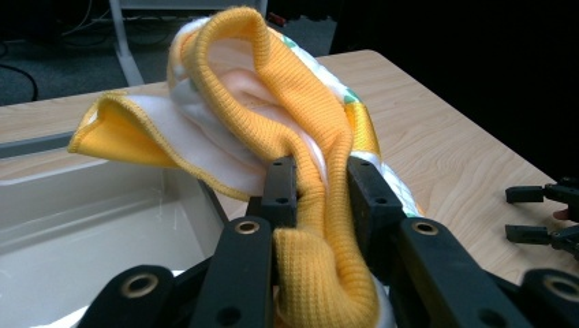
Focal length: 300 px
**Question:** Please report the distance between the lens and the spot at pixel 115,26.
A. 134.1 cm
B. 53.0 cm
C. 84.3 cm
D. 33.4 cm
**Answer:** A

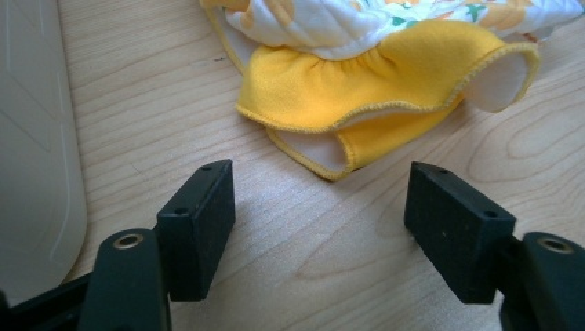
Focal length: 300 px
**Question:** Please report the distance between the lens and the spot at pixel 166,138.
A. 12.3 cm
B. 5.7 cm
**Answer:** A

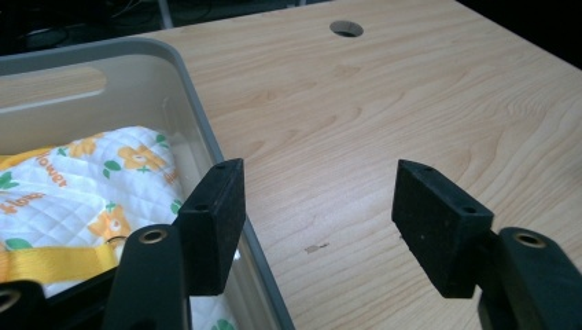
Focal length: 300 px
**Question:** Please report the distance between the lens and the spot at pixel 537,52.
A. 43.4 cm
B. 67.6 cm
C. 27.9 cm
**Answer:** A

